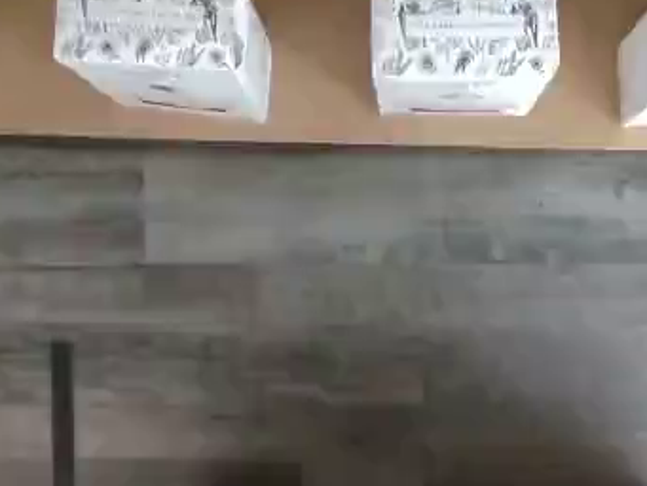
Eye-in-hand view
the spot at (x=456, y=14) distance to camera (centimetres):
73.4
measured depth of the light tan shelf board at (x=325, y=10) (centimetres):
91.1
